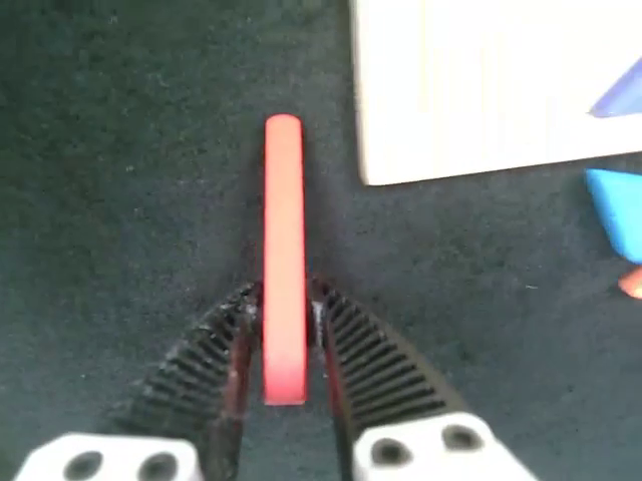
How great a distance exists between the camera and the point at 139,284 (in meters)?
0.14

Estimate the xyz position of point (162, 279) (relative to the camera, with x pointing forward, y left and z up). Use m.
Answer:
(0.139, 0.047, -0.014)

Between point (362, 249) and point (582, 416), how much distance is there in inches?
4.73

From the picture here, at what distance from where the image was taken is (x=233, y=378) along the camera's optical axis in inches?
3.70

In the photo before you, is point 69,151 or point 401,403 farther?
point 69,151

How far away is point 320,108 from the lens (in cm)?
12.1

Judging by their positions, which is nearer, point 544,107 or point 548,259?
point 544,107

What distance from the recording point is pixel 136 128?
119 mm

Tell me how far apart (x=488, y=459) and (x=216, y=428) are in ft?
0.15

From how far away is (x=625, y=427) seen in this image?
18.6 centimetres

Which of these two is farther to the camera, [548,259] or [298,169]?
[548,259]

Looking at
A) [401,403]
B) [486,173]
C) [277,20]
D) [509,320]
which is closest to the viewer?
[401,403]

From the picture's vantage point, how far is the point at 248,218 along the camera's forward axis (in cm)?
13.3

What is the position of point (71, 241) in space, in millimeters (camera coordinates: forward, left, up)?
(131, 70, -2)

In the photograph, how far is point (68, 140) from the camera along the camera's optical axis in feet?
0.39

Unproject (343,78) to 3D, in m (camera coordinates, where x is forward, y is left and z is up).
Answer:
(0.118, -0.007, 0.040)

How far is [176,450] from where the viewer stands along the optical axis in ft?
0.24

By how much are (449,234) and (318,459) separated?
103 mm

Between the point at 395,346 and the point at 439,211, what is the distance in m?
0.05

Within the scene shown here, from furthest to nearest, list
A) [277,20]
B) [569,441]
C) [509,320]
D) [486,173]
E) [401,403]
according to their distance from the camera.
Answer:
[569,441] > [509,320] > [486,173] > [277,20] > [401,403]

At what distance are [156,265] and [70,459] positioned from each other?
0.230 feet

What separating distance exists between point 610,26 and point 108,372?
0.585 feet

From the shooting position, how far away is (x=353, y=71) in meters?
0.12
